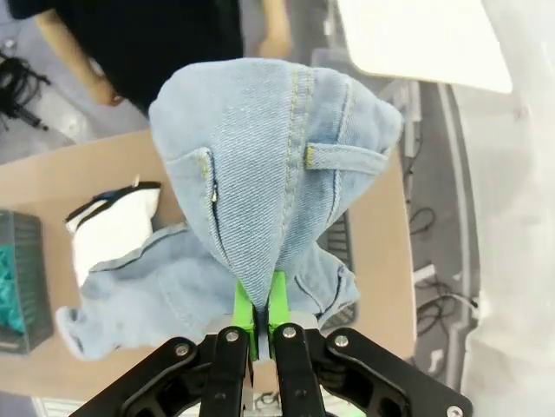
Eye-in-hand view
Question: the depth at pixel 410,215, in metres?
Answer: Approximately 1.638 m

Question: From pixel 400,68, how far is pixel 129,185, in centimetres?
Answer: Approximately 71.0 cm

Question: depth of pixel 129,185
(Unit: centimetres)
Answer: Approximately 61.3 cm

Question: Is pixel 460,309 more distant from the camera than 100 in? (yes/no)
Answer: No

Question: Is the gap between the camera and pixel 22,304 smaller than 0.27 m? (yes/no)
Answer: No

